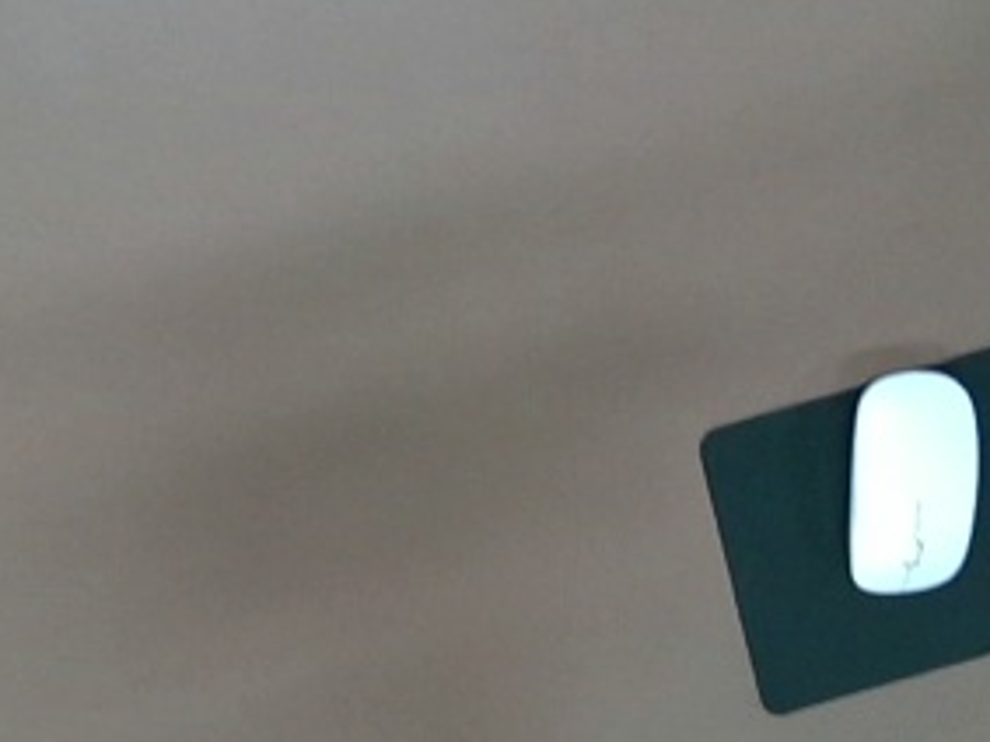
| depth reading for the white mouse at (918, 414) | 62.7 centimetres. |
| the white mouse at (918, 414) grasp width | 6.0 centimetres. |
